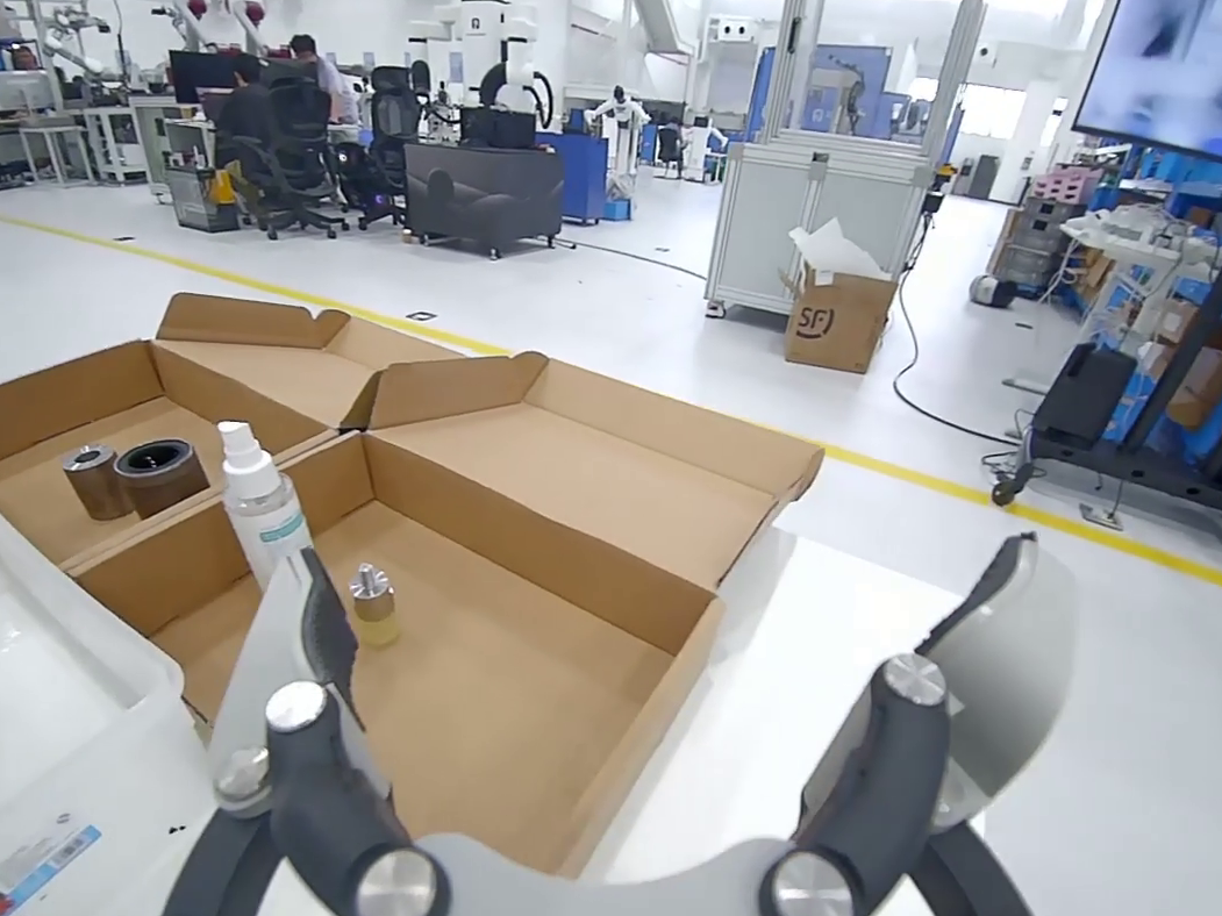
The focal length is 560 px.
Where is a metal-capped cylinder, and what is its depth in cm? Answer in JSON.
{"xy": [95, 485], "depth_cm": 42.0}
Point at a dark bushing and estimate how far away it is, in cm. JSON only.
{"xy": [163, 480], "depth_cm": 38.6}
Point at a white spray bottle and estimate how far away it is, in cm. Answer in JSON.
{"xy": [259, 505], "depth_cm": 33.0}
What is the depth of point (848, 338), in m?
2.360
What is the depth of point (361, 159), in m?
3.856
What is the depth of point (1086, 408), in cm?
161.9
